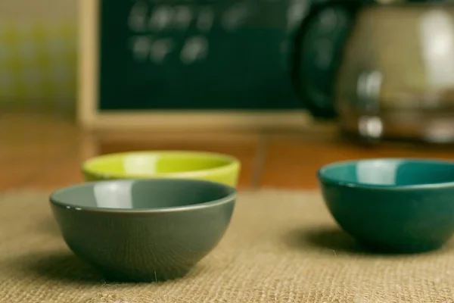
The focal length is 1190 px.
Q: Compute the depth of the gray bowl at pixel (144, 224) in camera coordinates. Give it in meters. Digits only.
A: 0.705
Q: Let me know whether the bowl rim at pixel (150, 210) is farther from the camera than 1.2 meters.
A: no
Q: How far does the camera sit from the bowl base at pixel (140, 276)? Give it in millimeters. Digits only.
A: 729
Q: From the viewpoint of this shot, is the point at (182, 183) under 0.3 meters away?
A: no
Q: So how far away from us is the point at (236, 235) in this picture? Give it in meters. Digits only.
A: 0.881
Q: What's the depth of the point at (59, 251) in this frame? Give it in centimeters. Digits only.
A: 82.0
